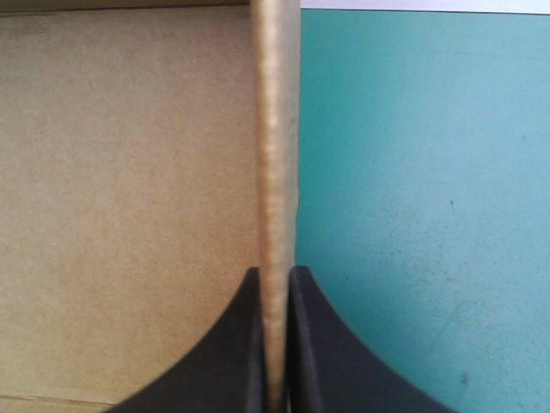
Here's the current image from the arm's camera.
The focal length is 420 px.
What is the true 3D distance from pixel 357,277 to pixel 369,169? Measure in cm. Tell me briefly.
roughly 10.9 centimeters

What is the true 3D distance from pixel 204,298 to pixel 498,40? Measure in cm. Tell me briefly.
roughly 41.0 centimeters

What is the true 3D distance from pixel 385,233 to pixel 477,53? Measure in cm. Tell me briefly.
roughly 21.1 centimeters

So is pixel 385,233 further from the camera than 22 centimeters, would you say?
yes

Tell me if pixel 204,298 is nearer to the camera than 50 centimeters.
yes

